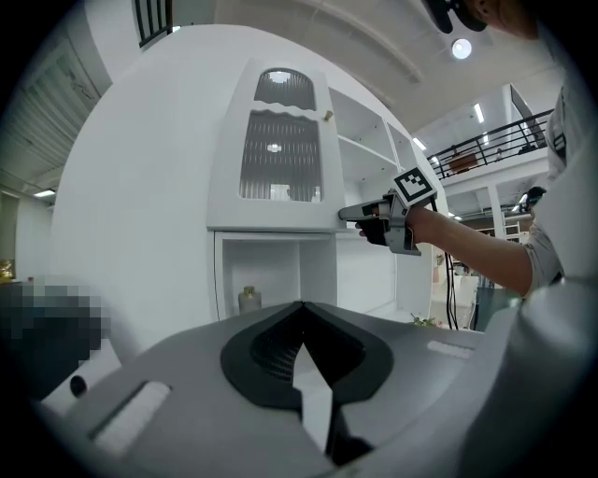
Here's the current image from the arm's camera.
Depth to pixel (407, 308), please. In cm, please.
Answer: About 70.9 centimeters from the camera.
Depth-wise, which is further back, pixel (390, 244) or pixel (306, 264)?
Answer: I'd go with pixel (306, 264).
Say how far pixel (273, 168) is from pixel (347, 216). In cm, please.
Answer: It comes to 19.3 centimeters.
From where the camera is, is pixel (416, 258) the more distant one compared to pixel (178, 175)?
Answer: Yes
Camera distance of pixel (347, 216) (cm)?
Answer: That's 29.8 centimeters.
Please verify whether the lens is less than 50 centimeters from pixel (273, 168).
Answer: Yes
